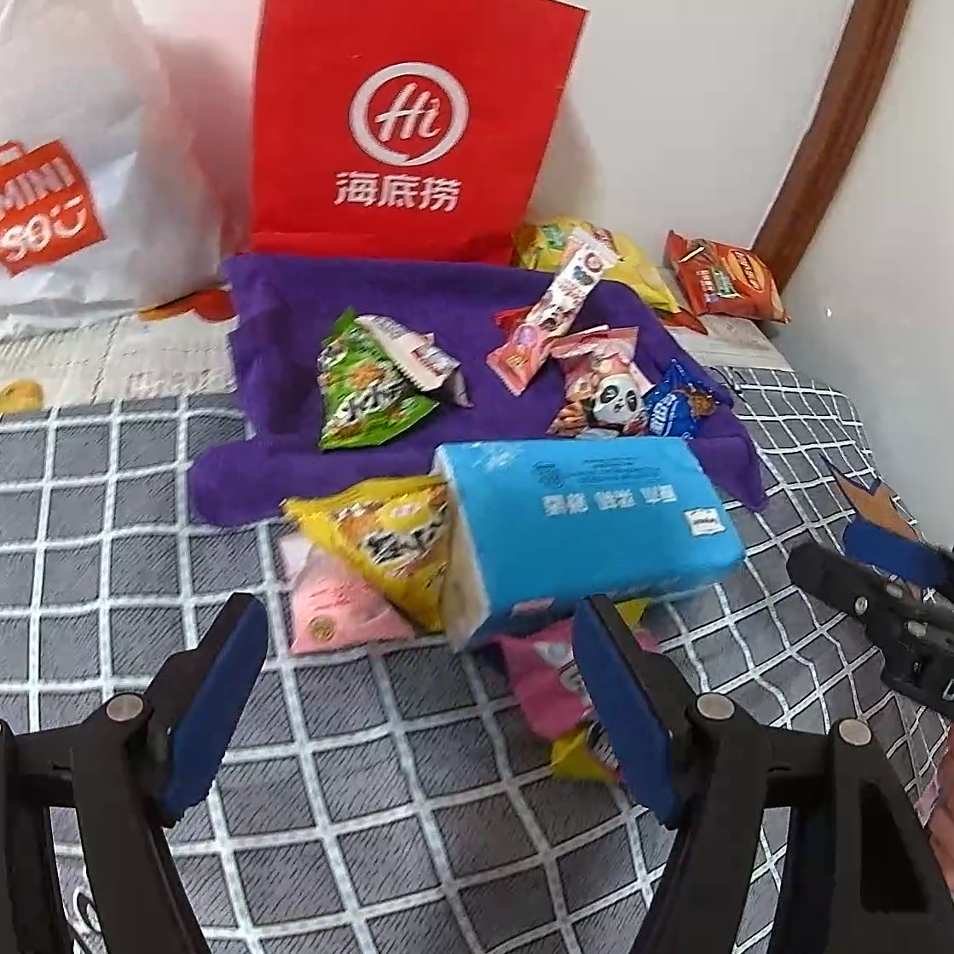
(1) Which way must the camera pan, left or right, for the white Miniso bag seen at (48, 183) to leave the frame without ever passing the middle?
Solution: right
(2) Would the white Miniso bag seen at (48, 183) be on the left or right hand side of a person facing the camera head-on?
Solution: right
